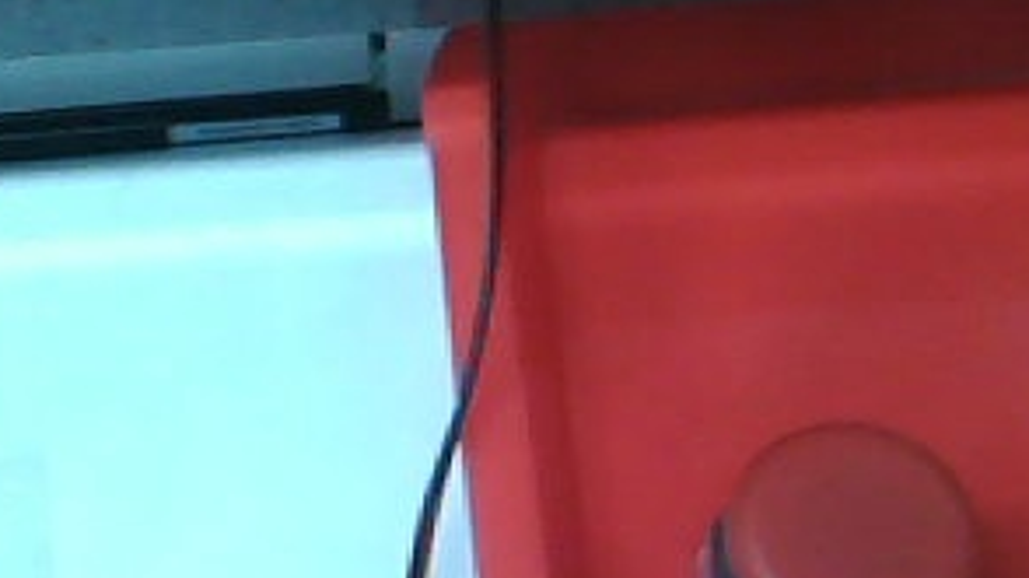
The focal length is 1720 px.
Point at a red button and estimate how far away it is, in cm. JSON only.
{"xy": [848, 530], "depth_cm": 26.3}
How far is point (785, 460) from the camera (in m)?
0.268
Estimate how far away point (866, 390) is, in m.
0.349
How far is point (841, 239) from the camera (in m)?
0.362
